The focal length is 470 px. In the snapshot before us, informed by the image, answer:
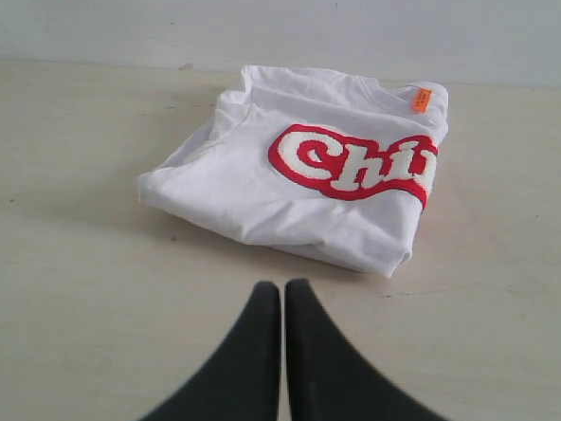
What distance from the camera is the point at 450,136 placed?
54.0 centimetres

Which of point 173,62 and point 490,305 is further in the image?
point 173,62

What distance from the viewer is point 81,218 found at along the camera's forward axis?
411 millimetres

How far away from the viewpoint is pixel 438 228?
0.41m

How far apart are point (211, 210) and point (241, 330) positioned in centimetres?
28.9

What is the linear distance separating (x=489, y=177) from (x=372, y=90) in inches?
6.42

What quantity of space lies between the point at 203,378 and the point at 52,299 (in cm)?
30.7

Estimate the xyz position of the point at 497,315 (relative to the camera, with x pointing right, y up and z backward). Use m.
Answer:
(0.155, -0.074, -0.340)

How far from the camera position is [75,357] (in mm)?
306

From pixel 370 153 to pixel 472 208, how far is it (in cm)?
10.6

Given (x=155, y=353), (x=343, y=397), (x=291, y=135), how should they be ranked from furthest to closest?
1. (x=291, y=135)
2. (x=155, y=353)
3. (x=343, y=397)

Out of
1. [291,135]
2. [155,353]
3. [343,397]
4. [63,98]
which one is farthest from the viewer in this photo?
[63,98]

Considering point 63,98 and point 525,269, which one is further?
point 63,98

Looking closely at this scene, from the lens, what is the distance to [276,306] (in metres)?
0.10

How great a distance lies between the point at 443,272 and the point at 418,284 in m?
0.03

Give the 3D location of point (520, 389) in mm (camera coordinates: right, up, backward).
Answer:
(148, -110, -296)

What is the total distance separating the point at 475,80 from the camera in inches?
25.25

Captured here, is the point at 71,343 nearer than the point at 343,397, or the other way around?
the point at 343,397

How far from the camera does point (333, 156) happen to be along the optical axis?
17.69 inches

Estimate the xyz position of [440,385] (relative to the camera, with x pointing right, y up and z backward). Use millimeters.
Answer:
(99, -108, -296)

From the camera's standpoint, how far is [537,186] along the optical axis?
462 mm

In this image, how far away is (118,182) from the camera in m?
0.46

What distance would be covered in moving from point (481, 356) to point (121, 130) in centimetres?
43.1
